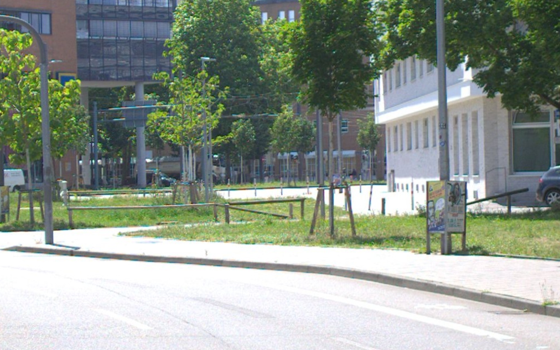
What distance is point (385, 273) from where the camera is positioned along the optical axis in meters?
29.0

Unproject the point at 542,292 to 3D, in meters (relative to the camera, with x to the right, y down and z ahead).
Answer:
(3.38, 1.51, 24.67)

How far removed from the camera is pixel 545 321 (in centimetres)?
2154

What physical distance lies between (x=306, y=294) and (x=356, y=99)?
47.8ft

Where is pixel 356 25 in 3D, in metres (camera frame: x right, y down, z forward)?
(1.63, -3.19, 40.78)

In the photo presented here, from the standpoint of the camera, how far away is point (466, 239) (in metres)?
37.8

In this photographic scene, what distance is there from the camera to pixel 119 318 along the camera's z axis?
21237 millimetres

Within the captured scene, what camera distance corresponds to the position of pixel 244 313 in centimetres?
2240

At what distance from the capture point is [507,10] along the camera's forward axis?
51.6 m

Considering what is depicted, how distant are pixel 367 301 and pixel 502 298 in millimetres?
1740

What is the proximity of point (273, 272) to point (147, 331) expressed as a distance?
12.0m

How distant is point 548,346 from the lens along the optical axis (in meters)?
18.2

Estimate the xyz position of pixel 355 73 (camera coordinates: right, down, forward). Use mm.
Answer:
(1585, -2123, 40052)

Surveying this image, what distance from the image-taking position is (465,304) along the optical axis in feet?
80.3

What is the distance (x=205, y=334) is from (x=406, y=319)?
124 inches

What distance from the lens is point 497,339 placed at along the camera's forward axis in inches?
752
